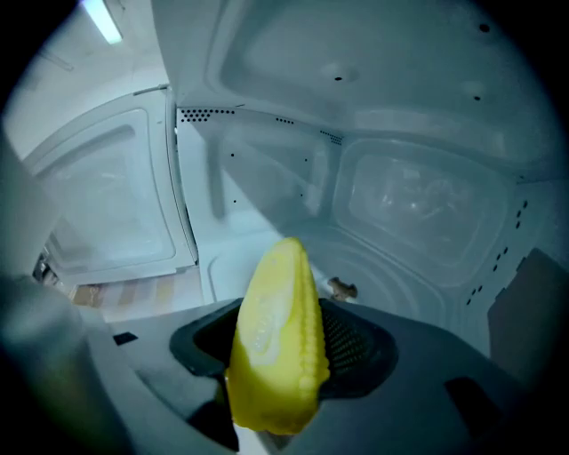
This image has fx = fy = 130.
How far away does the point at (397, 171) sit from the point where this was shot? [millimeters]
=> 164
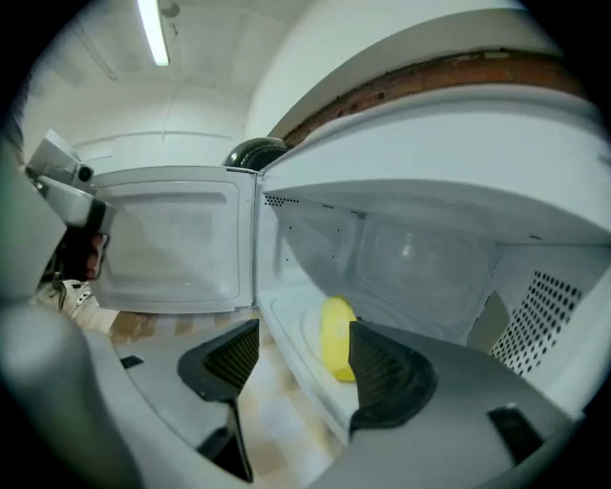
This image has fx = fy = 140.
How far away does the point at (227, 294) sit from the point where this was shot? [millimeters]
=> 236
